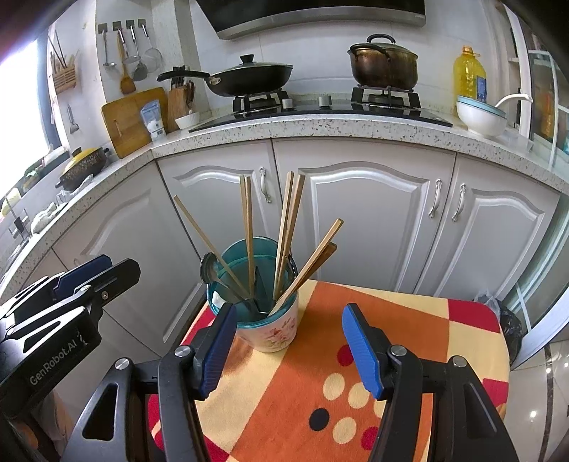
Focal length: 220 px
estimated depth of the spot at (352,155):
447 mm
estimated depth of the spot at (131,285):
120 mm
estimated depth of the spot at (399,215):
507 mm
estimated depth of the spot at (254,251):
314 mm
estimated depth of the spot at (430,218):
477 mm
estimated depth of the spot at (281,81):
588 mm
